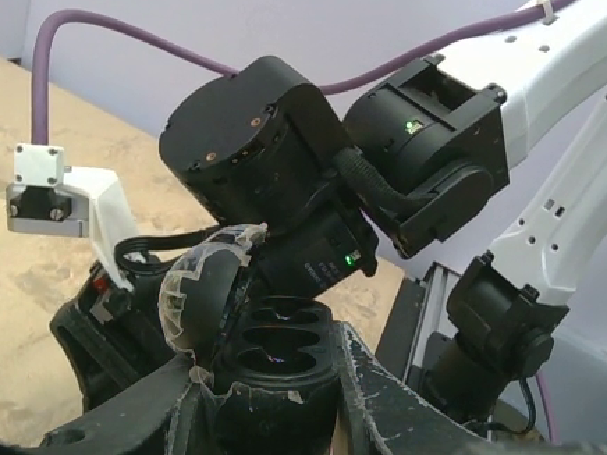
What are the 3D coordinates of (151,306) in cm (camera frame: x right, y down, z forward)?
(-7.2, 3.8, 25.7)

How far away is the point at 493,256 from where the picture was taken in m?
0.443

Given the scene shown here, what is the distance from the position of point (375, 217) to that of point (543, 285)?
214 mm

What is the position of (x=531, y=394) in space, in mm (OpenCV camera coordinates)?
(234, 172, 546)

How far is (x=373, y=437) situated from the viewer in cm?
7.2

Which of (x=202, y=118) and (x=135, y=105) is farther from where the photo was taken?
(x=135, y=105)

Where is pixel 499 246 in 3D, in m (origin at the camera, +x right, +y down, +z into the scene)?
(0.159, 0.016, 0.438)

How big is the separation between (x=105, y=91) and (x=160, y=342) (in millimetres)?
701

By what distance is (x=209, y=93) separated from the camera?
0.763ft

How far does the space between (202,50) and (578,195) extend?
570mm

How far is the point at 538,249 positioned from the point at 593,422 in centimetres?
28.3

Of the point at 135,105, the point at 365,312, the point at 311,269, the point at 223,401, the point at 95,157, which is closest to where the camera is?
the point at 223,401

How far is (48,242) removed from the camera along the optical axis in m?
0.496

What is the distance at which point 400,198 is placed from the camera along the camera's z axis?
0.251 m

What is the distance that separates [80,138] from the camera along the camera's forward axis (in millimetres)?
701

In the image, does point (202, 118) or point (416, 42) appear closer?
point (202, 118)

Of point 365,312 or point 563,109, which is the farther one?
point 365,312

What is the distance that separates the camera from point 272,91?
0.217 m

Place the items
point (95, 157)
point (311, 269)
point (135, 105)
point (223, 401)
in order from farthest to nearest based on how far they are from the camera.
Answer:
point (135, 105) → point (95, 157) → point (311, 269) → point (223, 401)

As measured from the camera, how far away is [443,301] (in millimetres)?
695

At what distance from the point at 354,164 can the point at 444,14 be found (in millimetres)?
508

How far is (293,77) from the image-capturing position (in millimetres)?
220

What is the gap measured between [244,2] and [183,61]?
0.417 ft
